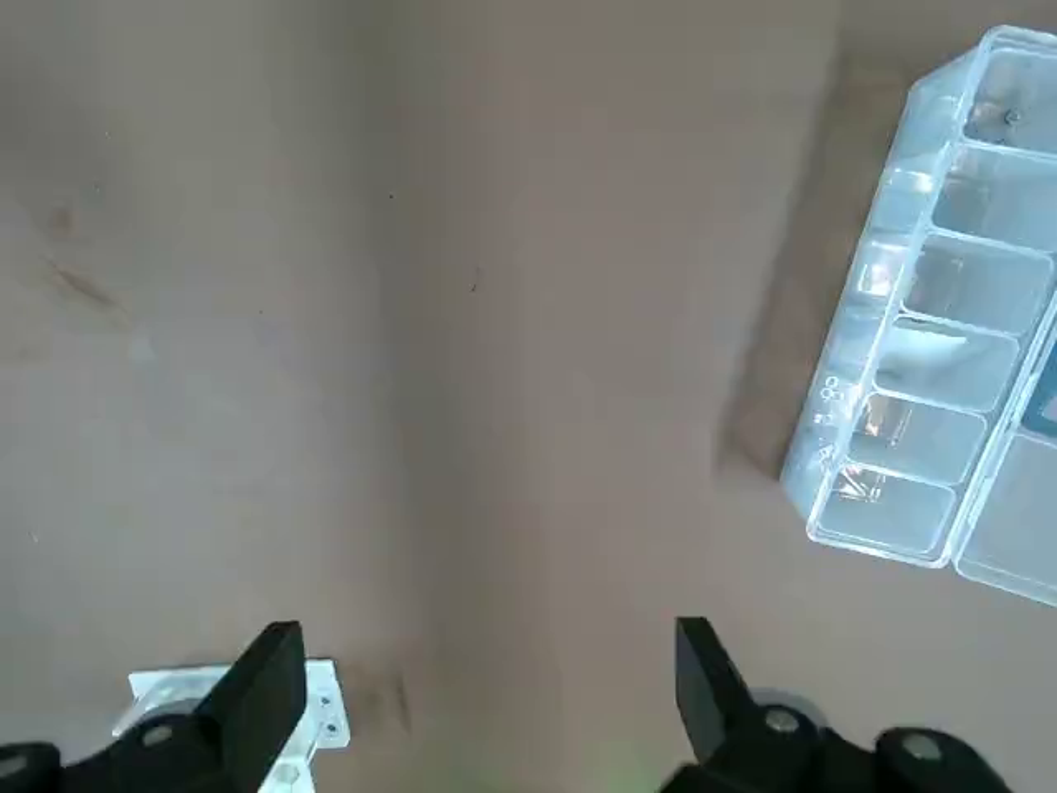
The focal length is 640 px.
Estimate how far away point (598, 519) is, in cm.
58.9
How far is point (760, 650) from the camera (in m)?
0.613
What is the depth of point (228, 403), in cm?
58.2
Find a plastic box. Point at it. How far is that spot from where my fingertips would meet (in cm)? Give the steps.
Where the fingertips would meet: at (495, 623), depth ≈ 15.6 cm
Plastic box: at (922, 458), depth ≈ 49.4 cm
Forward = object depth − fingertip depth = 49.4 − 15.6 = 33.8 cm
Right of the fingertips ≈ 31.3 cm
Down from the fingertips ≈ -0.9 cm
Straight-line distance = √(forward² + right² + down²) = √(33.8² + 31.3² + (-0.9)²) = 46.1 cm
